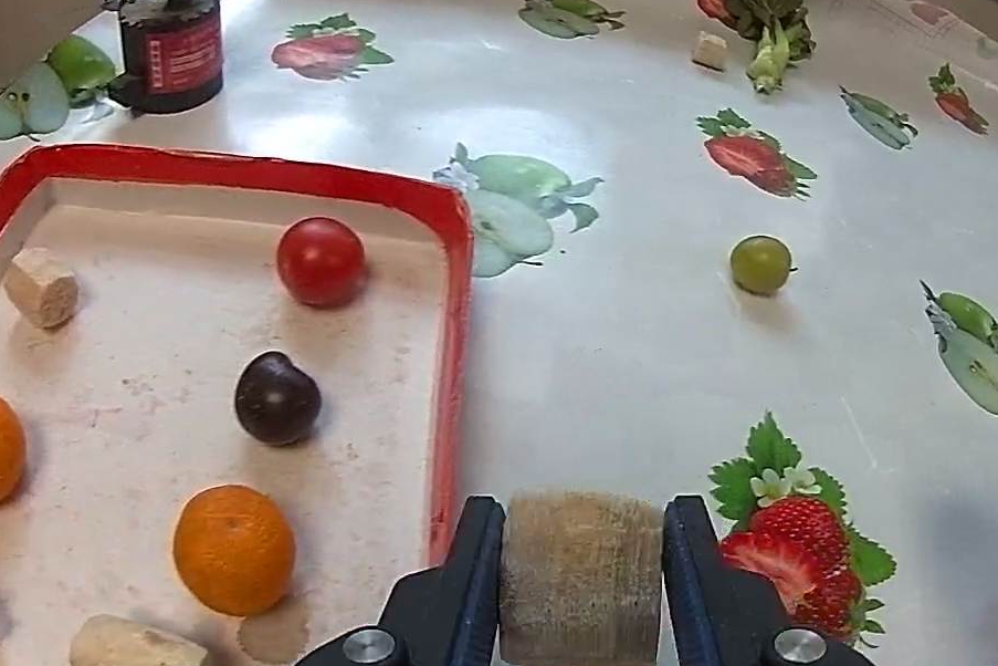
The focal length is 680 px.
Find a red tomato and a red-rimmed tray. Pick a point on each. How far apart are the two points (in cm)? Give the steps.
Red tomato: at (317, 251), depth ≈ 22.3 cm
Red-rimmed tray: at (170, 241), depth ≈ 23.8 cm
Difference across the image ≈ 7.5 cm
Depth difference = 23.8 - 22.3 = 1.5 cm
Distance = √(difference across the image² + depth difference²) = √(7.5² + 1.5²) = 7.6 cm
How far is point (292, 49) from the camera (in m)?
0.359
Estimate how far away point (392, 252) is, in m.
0.265
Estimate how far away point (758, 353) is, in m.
0.282
